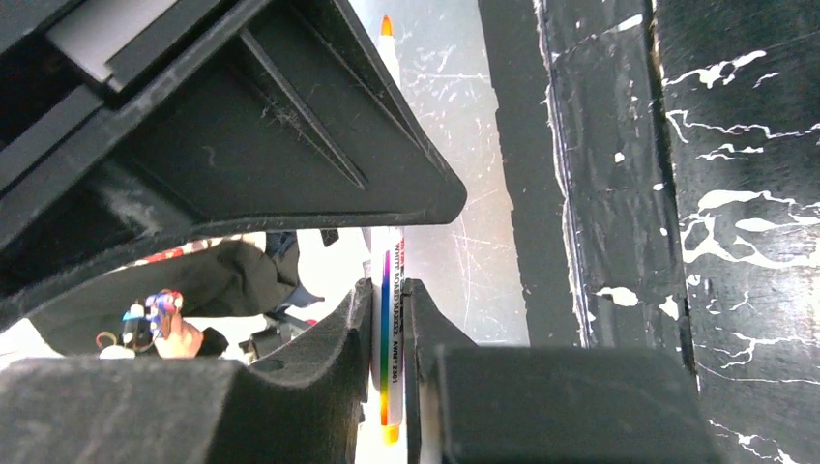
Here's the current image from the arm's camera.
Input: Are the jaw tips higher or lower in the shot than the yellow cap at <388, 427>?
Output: The jaw tips are higher in the shot.
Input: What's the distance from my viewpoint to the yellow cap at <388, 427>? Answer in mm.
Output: It's about 125 mm away.
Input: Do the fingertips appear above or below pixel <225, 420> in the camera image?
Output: In the camera image, the fingertips are above pixel <225, 420>.
